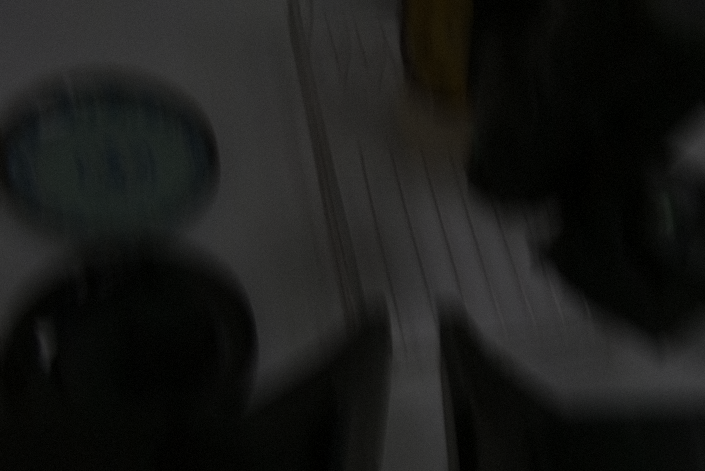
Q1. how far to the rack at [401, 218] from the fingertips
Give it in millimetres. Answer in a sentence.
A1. Measured from the fingertips, the rack at [401, 218] is 340 mm away.

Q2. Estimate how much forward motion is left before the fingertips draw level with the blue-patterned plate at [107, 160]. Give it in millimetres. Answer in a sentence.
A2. Along where the gripper points, the separation between its tips and the blue-patterned plate at [107, 160] is 235 mm.

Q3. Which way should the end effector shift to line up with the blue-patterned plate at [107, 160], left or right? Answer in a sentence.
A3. The side of the gripper that the blue-patterned plate at [107, 160] is on is the left.

